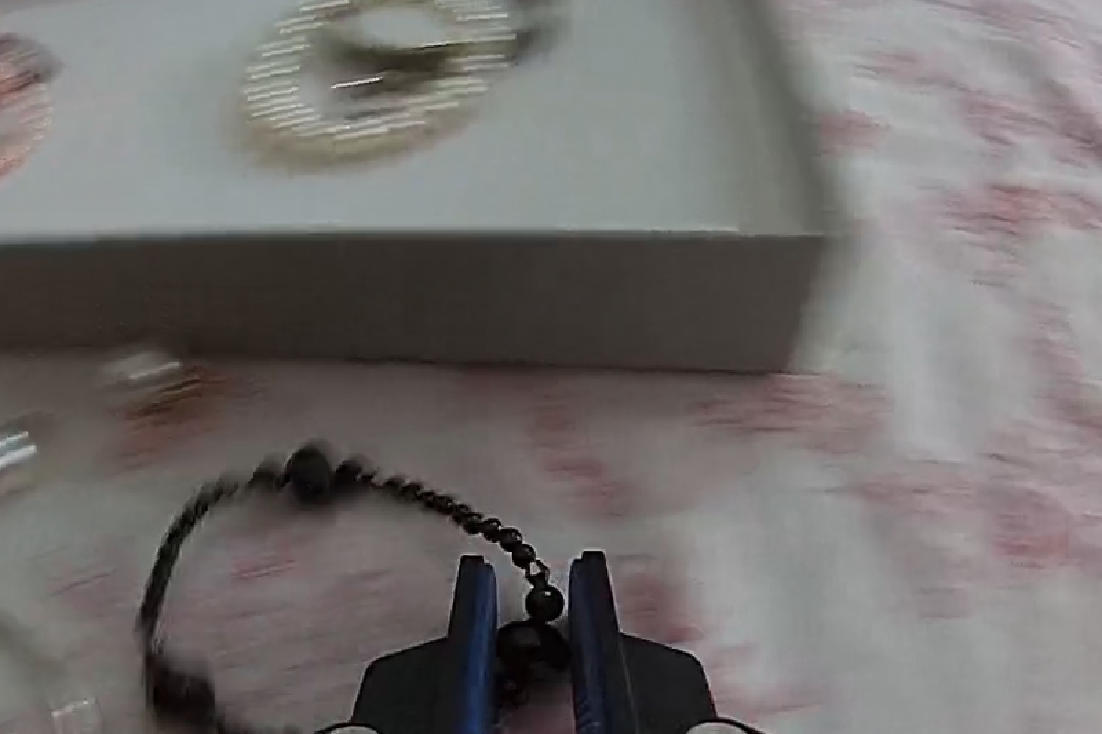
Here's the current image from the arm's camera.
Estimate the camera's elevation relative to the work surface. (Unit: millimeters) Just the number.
124

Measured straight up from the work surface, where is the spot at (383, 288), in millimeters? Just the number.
23

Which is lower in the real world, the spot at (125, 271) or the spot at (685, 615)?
spot at (685, 615)

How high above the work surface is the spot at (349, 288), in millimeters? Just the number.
23

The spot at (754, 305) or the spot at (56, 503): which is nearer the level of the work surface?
spot at (56, 503)

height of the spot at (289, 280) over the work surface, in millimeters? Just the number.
25

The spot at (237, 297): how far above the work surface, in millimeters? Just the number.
21

